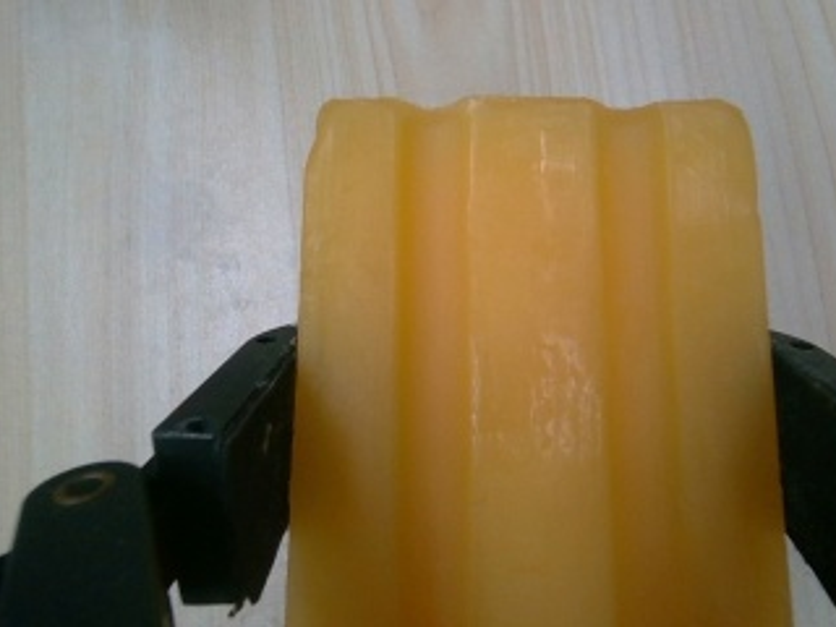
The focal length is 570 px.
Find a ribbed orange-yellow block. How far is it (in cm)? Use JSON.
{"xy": [534, 482], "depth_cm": 7.2}
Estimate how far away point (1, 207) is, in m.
0.18
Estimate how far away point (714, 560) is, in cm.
7.4
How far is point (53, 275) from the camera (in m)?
0.17
